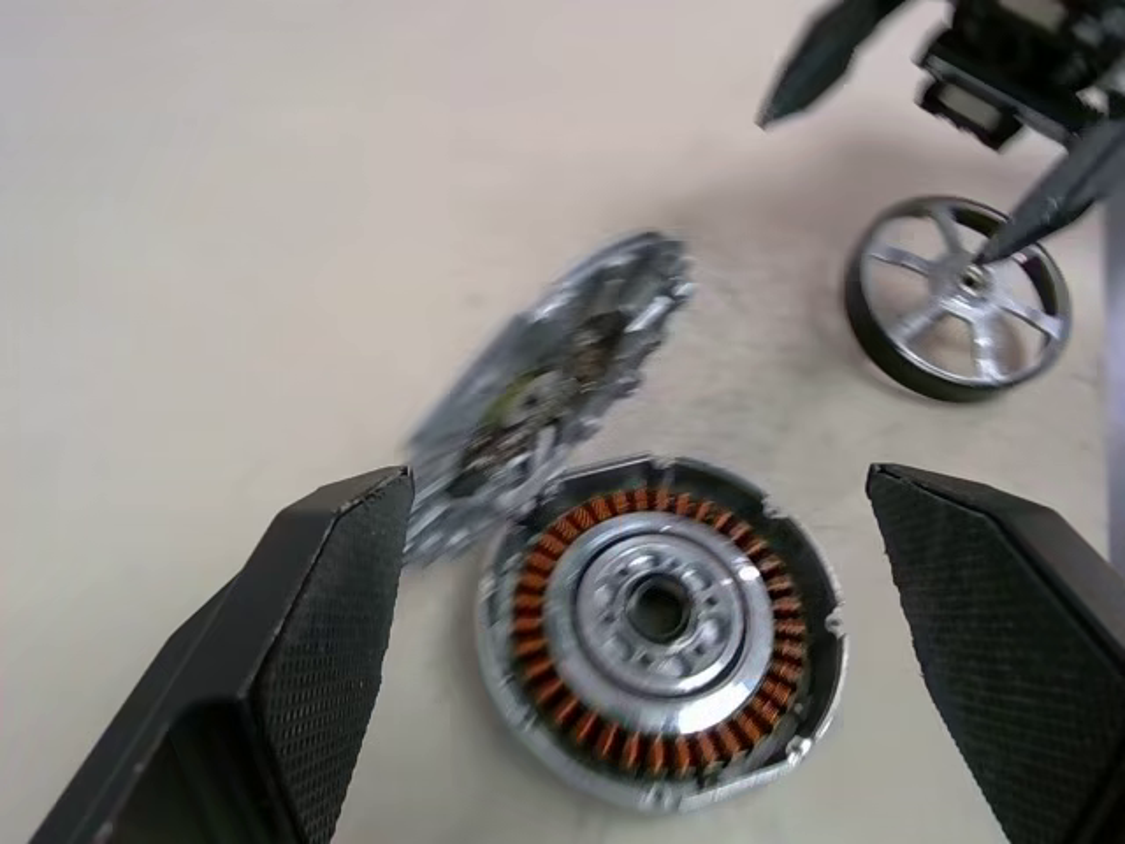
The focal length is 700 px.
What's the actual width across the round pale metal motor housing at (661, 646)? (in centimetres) 9.6
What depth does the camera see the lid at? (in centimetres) 16.1
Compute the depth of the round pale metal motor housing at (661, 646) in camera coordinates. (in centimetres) 18.0
